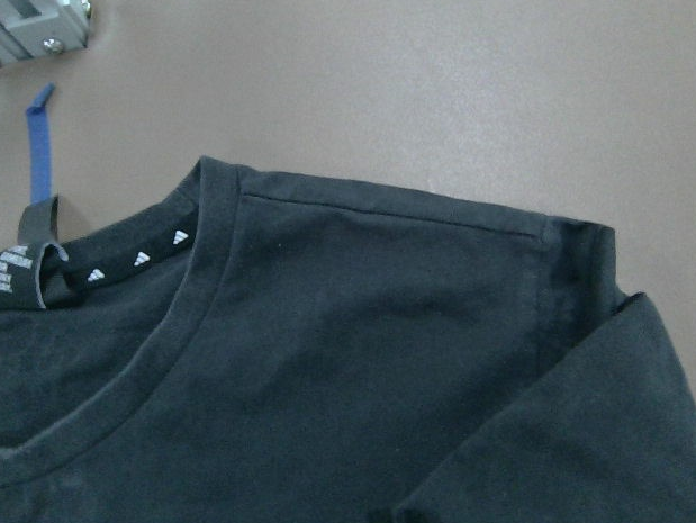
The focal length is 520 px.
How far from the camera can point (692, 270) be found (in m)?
0.204

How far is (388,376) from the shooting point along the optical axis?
19.9 centimetres

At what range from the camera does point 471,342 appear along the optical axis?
19.8 cm

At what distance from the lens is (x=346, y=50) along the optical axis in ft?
0.819

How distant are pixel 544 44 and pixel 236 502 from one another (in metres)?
0.237

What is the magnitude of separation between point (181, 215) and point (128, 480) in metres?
0.107

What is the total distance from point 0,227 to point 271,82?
5.53 inches

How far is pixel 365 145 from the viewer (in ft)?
0.768

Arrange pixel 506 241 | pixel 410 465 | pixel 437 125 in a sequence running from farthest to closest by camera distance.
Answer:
pixel 437 125, pixel 506 241, pixel 410 465

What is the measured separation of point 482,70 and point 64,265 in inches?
8.01

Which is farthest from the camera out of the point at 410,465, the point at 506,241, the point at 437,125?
the point at 437,125

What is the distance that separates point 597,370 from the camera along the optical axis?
0.598 ft

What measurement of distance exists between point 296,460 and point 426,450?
0.048 m

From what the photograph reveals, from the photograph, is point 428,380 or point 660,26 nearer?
point 428,380

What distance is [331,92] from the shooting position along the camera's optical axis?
243mm

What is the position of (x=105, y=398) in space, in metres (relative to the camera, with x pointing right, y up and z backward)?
(-0.093, -0.052, -0.199)

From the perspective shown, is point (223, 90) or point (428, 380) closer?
point (428, 380)

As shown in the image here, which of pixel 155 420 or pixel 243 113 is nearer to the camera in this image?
pixel 155 420

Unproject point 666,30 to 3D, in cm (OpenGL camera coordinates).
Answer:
(14.8, 10.7, -23.9)

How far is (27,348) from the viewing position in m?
0.214

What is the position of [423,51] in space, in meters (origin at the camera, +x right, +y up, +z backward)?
(0.036, 0.100, -0.246)

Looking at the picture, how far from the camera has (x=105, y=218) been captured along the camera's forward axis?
234 mm

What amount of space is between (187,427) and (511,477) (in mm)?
119
